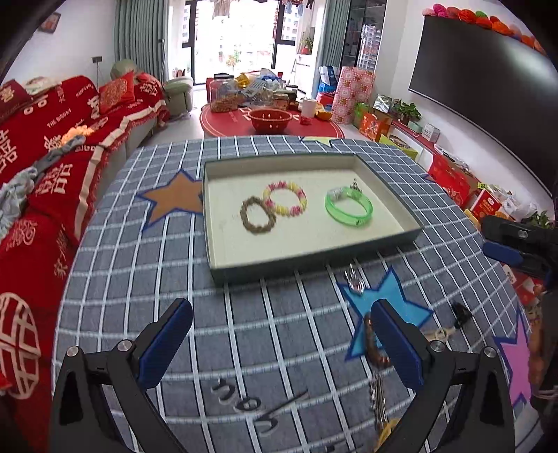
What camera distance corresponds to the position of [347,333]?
0.637ft

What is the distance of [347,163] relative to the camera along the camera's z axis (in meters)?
0.401

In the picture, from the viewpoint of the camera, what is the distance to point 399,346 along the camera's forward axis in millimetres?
72

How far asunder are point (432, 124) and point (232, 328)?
2520mm

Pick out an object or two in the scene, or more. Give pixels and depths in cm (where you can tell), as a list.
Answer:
- red round table (232,123): 86.4 cm
- green bangle (348,208)
- brown bead bracelet (372,344)
- pink-and-yellow bead bracelet (285,198)
- brown braided bracelet (257,220)
- shallow cream-lined tray (383,195): 34.1 cm

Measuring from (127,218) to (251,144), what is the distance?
1.018 ft

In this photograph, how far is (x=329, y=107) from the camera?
2363 mm

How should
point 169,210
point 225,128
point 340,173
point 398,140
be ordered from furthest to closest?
point 398,140 → point 225,128 → point 340,173 → point 169,210

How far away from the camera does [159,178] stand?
0.341 meters

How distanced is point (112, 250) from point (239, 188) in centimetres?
21.6

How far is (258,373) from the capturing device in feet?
0.534

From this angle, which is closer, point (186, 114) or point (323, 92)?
point (186, 114)

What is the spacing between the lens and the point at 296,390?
0.155m

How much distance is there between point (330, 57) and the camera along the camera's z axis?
7.757 feet

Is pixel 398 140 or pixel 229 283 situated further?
pixel 398 140

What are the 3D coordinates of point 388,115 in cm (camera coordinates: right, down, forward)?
(121.1, -139.7, 193.4)

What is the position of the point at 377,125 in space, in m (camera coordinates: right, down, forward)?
(1.023, -1.214, 1.913)

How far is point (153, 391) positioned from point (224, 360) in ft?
0.264
